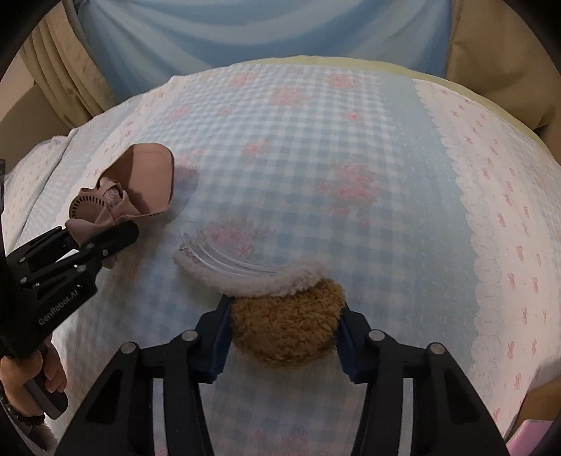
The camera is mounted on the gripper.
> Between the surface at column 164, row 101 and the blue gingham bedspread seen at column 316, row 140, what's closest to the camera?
I'd say the blue gingham bedspread seen at column 316, row 140.
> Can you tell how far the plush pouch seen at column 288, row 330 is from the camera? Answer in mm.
Looks like 88 mm.
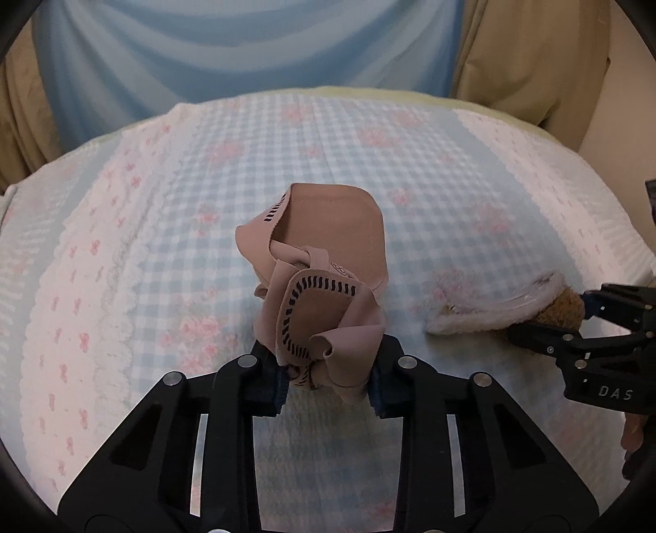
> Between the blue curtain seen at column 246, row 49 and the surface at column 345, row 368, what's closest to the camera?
I'd say the surface at column 345, row 368.
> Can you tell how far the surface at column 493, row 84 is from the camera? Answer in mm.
Looks like 376 mm.
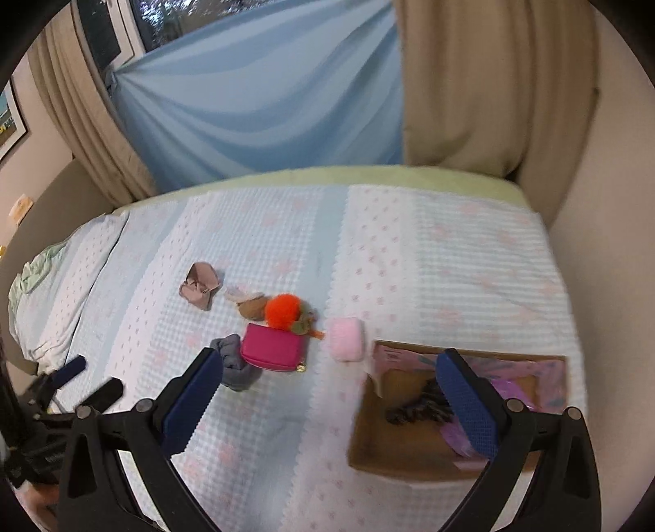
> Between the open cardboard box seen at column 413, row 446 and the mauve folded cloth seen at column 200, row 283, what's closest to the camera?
I'd say the open cardboard box.
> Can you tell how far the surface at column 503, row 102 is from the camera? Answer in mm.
Looks like 399 mm.
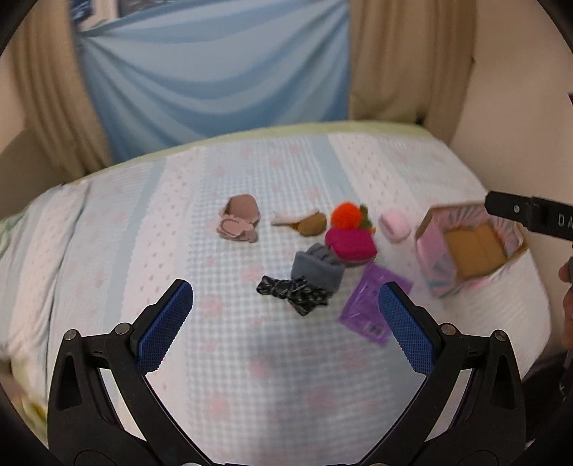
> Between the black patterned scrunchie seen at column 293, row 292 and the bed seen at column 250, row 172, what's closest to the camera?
I'd say the black patterned scrunchie.
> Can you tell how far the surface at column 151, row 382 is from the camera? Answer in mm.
Looks like 283 mm.
